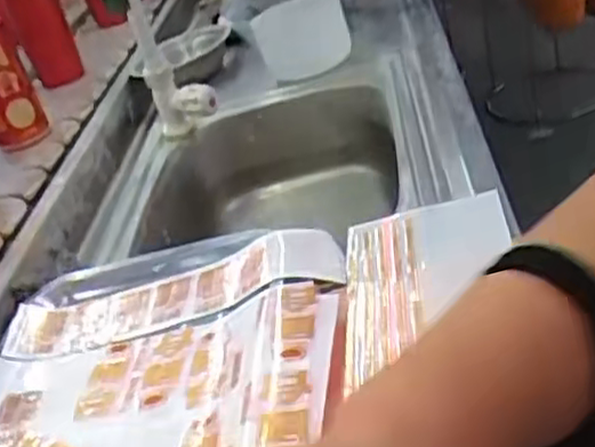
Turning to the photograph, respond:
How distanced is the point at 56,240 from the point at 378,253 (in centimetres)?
39.4

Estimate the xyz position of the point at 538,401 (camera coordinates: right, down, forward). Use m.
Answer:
(0.093, 0.069, 0.292)

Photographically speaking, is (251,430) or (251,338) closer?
(251,430)

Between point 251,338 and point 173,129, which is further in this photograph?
point 173,129

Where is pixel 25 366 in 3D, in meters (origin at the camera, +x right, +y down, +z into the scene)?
(-0.226, 0.119, 0.646)

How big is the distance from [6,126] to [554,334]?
913mm

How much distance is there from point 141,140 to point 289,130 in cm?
20.7

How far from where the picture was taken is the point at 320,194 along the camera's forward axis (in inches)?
40.60

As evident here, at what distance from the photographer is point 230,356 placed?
1.872ft

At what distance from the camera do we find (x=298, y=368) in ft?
1.709

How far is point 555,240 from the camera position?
331 mm

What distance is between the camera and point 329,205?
3.434 feet

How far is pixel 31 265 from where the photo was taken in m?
0.778

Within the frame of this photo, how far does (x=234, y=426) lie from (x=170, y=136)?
597 mm

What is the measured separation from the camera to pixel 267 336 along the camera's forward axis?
21.71 inches

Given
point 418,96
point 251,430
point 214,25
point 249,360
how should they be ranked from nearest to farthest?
1. point 251,430
2. point 249,360
3. point 418,96
4. point 214,25

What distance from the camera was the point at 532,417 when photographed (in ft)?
0.962

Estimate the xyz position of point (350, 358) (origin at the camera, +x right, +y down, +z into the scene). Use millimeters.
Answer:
(37, 96, 547)

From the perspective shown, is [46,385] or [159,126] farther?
[159,126]

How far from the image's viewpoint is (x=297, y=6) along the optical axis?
3.833ft

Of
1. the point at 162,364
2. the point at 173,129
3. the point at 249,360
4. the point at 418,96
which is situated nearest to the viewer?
the point at 249,360

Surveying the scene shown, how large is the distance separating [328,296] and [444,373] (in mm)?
302

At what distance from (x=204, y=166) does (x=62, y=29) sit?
30.5cm
